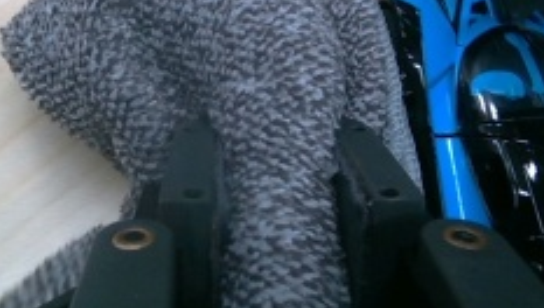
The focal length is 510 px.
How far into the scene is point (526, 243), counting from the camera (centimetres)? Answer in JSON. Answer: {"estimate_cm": 10.2}
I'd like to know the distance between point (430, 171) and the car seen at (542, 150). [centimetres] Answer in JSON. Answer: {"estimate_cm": 2.2}
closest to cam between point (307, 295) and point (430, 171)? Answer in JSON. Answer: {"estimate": "point (307, 295)"}
